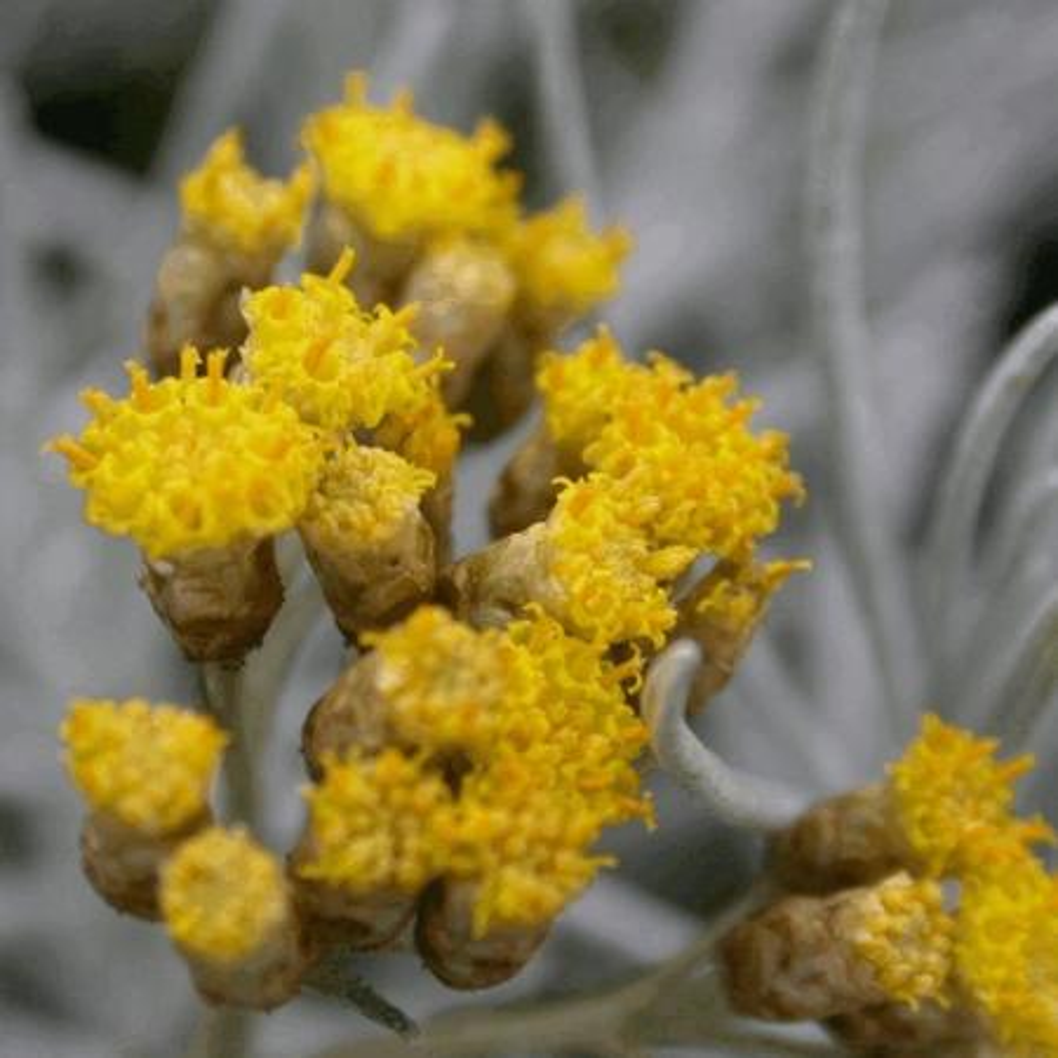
Can you estimate how wide the cluster of buds near x=370, y=509 actually is? Tell me briefly.
Looks like 0.7 in.
Where along the depth axis is the cluster of buds near x=370, y=509, counting from the camera? Tell me briefly.
2.6 in or so.
